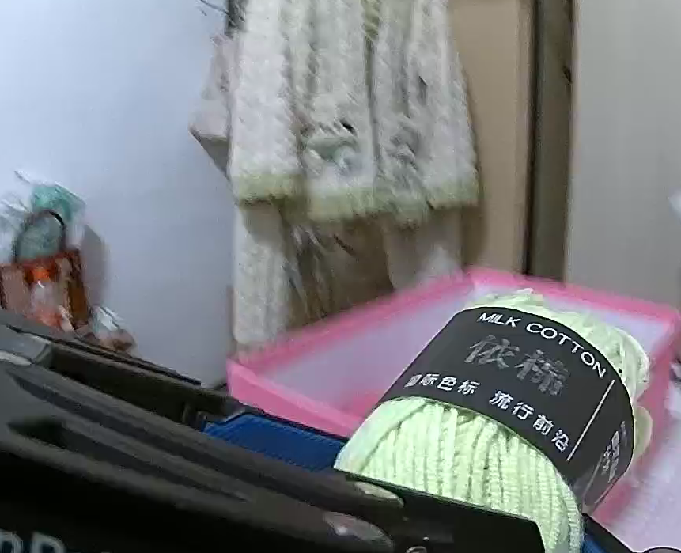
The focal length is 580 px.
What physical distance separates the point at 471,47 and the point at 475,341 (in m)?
1.35

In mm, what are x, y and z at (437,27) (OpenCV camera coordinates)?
(195, -570, 1239)

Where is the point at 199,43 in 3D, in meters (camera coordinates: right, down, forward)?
(-0.421, -0.686, 1.592)

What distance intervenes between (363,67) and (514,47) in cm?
37.2

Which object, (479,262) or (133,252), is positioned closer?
(479,262)

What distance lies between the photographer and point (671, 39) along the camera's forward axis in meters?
0.93

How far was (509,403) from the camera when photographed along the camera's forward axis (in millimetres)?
125

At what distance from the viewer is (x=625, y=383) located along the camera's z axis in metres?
0.14

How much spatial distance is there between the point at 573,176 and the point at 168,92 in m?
1.10

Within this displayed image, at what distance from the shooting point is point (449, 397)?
0.423 ft

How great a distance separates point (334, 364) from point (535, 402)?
1.006 feet

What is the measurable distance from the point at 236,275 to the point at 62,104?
0.73 meters

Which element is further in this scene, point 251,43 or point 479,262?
point 479,262

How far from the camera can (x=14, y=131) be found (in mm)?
1327

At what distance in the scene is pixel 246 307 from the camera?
3.959 ft

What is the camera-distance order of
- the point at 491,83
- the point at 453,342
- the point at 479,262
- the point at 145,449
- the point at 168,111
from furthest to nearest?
the point at 168,111
the point at 479,262
the point at 491,83
the point at 453,342
the point at 145,449

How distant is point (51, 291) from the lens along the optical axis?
1.19 meters

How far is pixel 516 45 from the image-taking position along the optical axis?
1251 mm

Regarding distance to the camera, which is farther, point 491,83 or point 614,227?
point 491,83

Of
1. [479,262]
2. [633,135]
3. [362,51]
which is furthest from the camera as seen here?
[479,262]

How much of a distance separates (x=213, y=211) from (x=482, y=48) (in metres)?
0.89

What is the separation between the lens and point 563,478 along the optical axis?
11.8 cm

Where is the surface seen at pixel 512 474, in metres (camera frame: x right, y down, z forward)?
(0.037, 0.042, 0.118)
